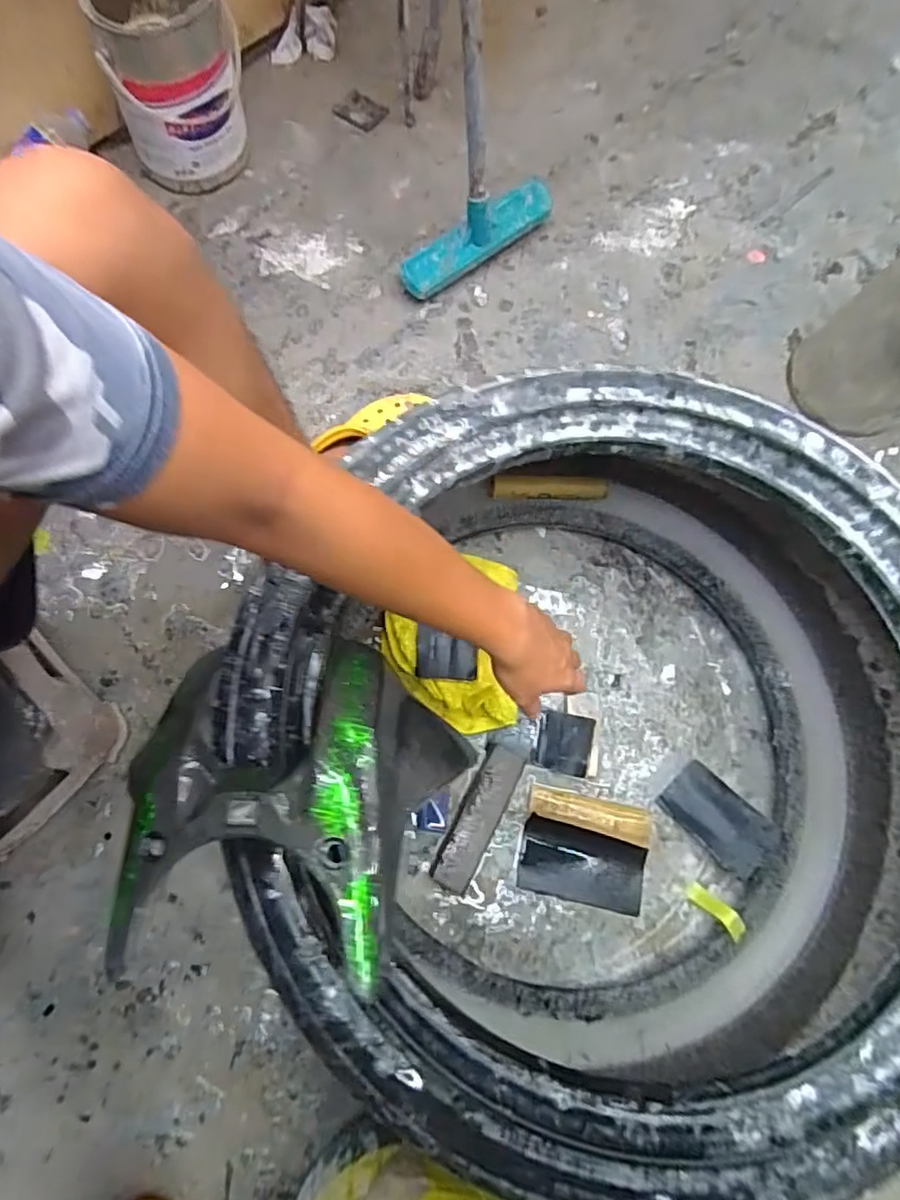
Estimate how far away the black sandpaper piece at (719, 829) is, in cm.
67.3
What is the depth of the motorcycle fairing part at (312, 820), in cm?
45.5
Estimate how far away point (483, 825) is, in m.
0.67
